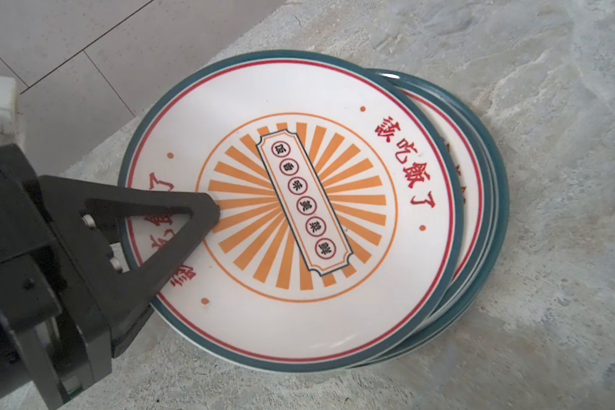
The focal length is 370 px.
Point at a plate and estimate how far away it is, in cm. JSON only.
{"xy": [318, 273], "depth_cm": 19.2}
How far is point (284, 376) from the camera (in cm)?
21.8
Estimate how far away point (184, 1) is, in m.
0.395
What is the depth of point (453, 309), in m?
0.183
